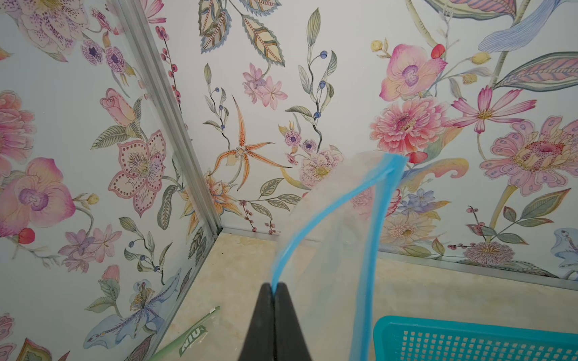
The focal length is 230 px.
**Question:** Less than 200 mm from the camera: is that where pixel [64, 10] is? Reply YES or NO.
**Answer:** NO

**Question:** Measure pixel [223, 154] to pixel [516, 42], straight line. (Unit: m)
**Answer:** The distance is about 0.542 m.

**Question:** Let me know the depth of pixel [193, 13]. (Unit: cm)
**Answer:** That's 37.0 cm.

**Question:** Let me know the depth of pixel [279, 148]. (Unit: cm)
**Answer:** I'd estimate 50.7 cm.

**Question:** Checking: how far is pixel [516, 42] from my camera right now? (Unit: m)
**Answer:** Roughly 0.324 m from the viewpoint.

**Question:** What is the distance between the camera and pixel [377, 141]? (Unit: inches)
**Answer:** 17.6 in from the camera.

